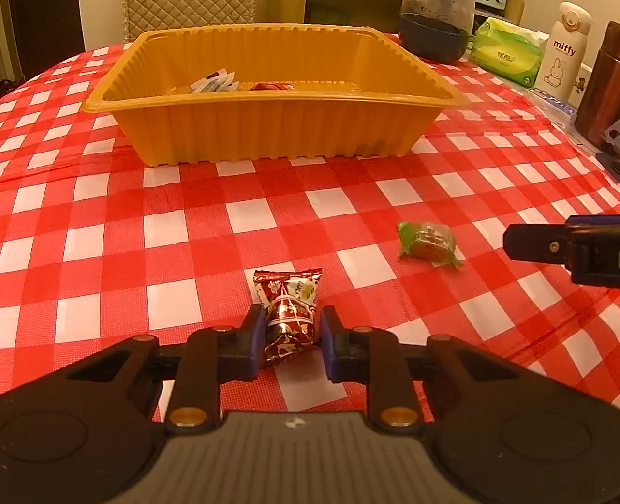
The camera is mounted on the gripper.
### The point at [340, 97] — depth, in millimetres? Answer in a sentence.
The camera is 210mm from the point at [340, 97].

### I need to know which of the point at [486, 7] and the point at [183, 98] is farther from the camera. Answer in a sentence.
The point at [486, 7] is the farther one.

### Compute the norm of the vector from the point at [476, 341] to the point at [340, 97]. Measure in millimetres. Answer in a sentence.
It's about 166mm.

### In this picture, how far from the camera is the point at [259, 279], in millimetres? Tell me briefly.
174mm, roughly.

